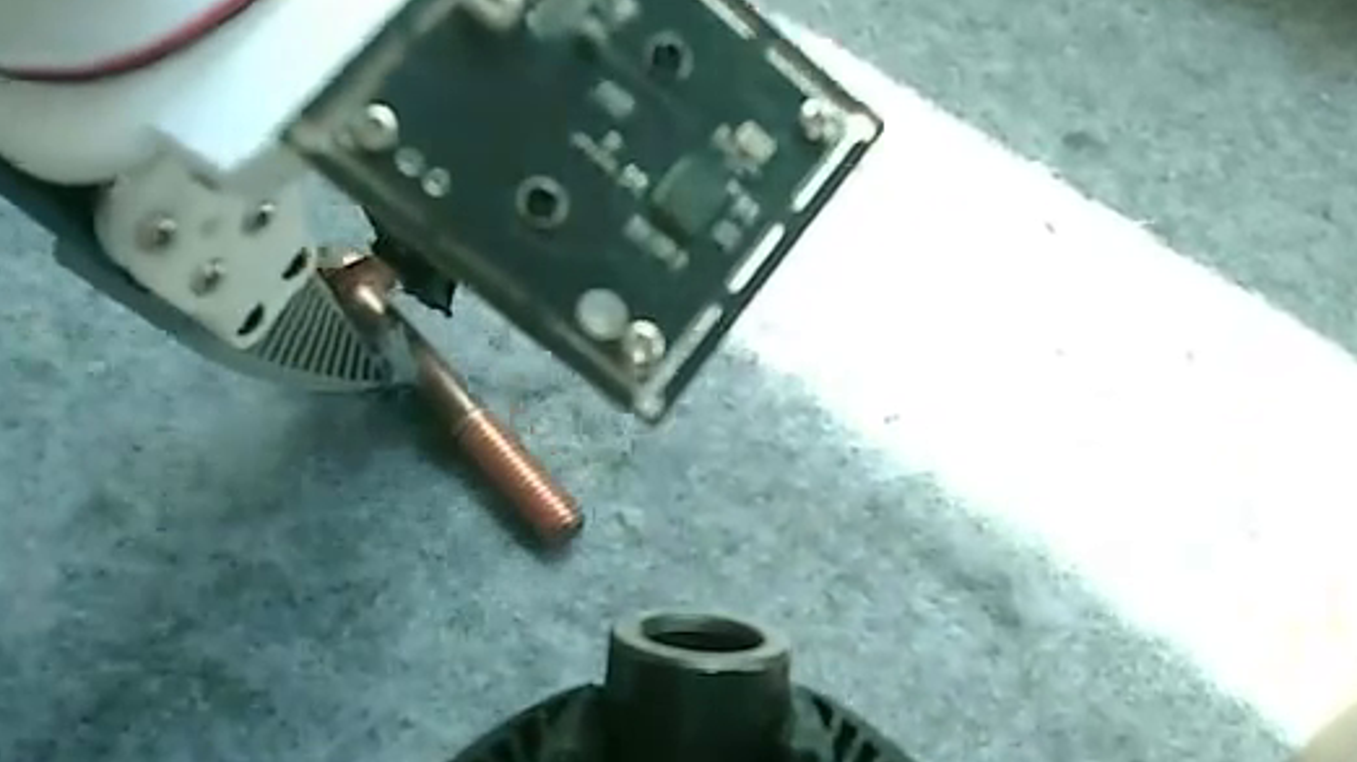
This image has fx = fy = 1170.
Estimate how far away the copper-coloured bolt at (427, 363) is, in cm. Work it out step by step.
Physical span ≈ 6.7 cm
Edges: (342, 256), (567, 539)
Span in pixels = √((567 - 342)² + (539 - 256)²) = 362 px
Distance from the camera = focal length × physical span / span in pixels = 1170 × 6.7 / 362 = 21.7 cm
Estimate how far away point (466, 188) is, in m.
0.125
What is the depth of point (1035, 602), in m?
0.227
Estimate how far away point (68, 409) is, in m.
0.220
